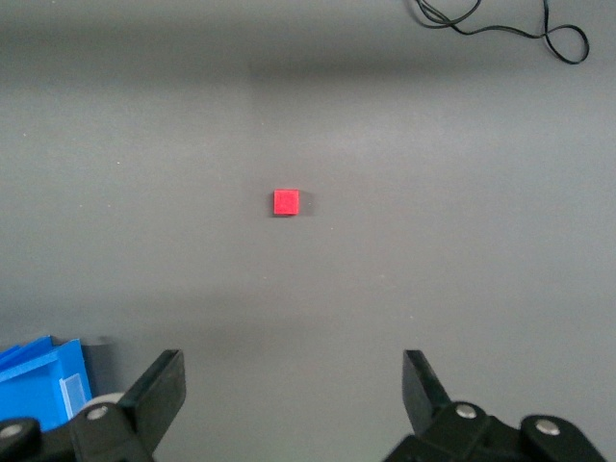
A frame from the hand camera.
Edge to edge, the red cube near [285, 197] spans 1.5 inches.
